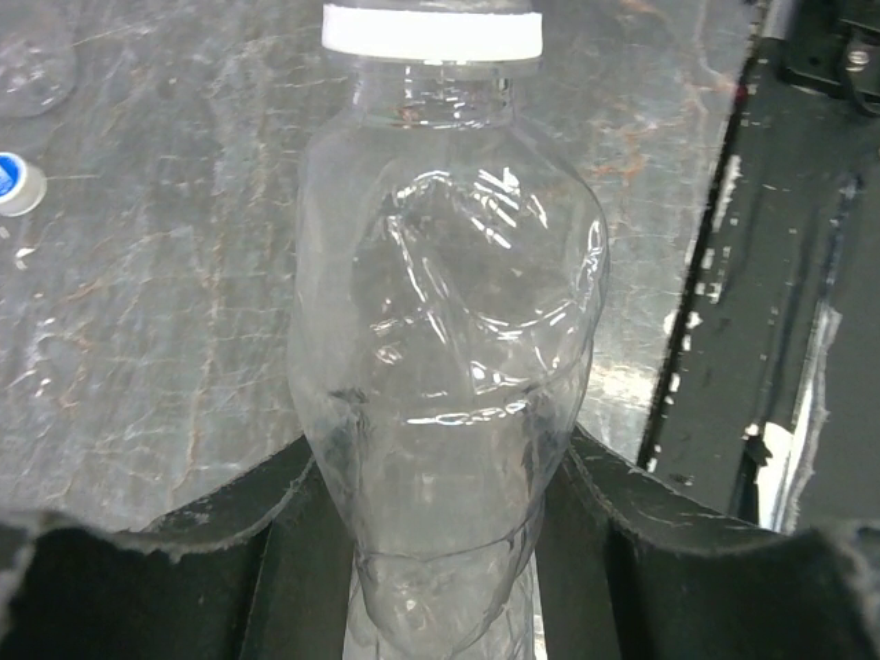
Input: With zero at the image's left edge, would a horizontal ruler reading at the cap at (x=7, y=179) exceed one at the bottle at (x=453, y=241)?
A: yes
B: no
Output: B
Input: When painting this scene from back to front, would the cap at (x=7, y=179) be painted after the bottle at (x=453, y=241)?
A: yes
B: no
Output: B
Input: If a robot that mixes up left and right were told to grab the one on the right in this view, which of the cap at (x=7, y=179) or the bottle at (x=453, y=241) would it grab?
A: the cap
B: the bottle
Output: A
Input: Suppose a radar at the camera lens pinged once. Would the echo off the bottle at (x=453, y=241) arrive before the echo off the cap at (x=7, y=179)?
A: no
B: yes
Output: B
